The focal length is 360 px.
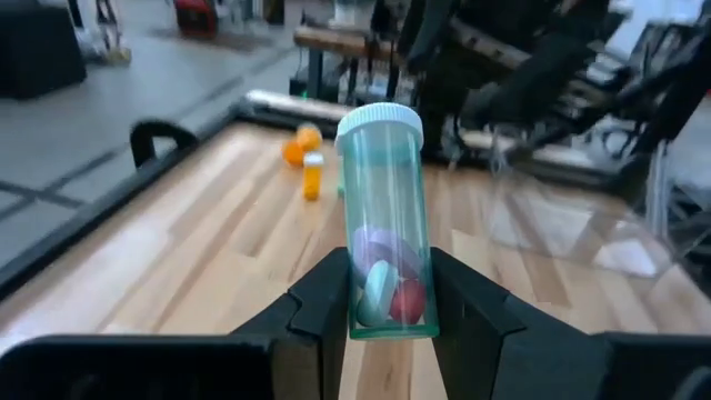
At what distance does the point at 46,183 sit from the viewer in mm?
1791

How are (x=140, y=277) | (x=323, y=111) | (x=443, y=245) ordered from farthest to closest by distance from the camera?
(x=323, y=111)
(x=443, y=245)
(x=140, y=277)

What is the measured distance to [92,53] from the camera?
3294 mm

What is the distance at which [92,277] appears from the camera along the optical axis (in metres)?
0.352

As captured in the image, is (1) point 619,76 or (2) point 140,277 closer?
(1) point 619,76

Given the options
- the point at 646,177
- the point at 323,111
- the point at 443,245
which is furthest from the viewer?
the point at 323,111

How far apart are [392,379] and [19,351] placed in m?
0.312

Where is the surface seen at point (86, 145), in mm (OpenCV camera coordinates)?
(-1643, -349, 2150)

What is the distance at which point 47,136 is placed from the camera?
217.3 cm

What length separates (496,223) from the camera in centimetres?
52.1

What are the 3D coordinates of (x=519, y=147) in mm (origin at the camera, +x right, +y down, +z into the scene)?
(288, -99, 640)

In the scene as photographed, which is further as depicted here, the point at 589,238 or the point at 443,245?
the point at 589,238

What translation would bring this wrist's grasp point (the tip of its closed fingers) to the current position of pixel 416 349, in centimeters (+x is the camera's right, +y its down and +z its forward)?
(4.4, 11.8, 22.5)

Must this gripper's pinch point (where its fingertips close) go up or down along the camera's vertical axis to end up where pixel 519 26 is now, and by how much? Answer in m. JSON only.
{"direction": "up", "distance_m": 0.137}

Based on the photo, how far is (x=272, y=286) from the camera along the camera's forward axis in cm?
37.4

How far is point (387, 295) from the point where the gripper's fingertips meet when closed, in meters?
0.023

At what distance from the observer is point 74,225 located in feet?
1.259

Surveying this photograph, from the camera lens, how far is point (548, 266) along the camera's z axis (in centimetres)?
45.8

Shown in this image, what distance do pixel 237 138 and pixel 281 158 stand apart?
0.107 meters

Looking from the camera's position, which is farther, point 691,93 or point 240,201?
point 691,93

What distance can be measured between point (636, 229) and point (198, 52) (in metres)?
4.500

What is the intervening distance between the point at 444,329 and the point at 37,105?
3.382 metres

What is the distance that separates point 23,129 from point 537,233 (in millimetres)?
2912

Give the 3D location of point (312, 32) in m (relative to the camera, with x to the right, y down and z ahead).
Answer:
(-0.204, -0.765, 1.612)

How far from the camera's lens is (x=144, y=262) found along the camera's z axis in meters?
0.377

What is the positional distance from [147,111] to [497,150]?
274.7 centimetres

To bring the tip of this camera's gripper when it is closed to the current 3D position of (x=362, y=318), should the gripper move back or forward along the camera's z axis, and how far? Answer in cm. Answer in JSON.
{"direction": "back", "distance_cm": 2.2}
